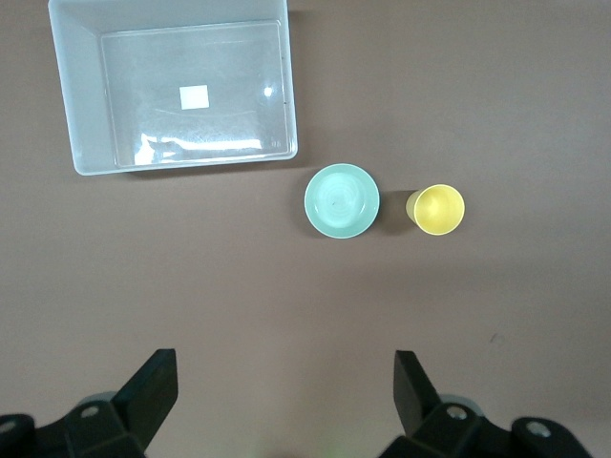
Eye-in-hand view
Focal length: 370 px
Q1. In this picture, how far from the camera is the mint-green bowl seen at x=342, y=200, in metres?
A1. It's 0.632 metres away.

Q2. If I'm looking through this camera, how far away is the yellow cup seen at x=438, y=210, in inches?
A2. 24.5 inches from the camera.

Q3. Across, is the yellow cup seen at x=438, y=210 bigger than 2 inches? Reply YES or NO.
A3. YES

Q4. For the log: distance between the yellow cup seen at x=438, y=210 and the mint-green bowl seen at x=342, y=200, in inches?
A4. Close to 6.4 inches.

